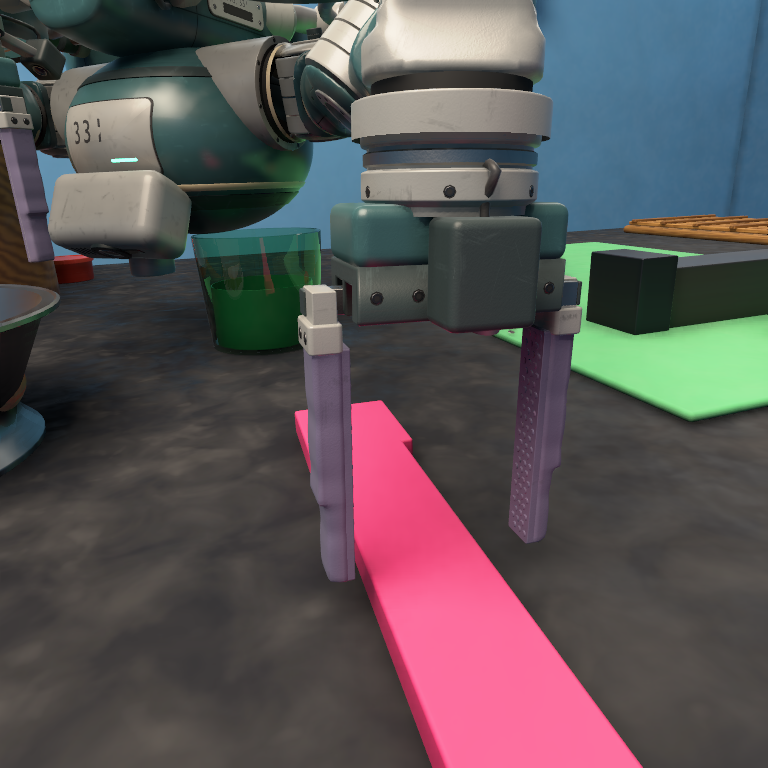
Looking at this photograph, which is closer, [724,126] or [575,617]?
[575,617]

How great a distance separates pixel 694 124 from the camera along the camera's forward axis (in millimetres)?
2592

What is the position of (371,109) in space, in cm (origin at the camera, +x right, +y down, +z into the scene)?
(-0.4, -8.7, 18.5)

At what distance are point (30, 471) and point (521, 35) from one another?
0.401 m

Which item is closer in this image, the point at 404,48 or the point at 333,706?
the point at 404,48

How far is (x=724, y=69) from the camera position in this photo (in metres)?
2.561

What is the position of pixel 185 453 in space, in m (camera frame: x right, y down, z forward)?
(-0.144, 0.050, 0.422)

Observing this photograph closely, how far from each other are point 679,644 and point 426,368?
38.7 centimetres

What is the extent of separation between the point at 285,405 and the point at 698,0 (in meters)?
2.862

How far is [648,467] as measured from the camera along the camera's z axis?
37.8 centimetres

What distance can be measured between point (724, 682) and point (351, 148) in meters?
2.147

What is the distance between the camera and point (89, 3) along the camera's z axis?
538 mm

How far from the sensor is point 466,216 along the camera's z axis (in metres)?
0.189

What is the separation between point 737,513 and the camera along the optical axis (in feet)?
1.063

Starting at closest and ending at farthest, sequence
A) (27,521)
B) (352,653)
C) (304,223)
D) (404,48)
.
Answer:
(404,48) → (352,653) → (27,521) → (304,223)

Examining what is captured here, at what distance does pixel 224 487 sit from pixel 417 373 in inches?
10.25

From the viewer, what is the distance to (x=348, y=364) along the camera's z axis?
0.698 feet

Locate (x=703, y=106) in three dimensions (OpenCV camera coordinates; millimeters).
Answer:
(1417, -1231, 2580)

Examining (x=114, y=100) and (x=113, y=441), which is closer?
(x=113, y=441)

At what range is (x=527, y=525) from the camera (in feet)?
0.865

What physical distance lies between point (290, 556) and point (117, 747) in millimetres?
115

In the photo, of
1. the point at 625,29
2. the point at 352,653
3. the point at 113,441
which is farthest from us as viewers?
the point at 625,29

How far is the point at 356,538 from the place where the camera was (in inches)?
11.15
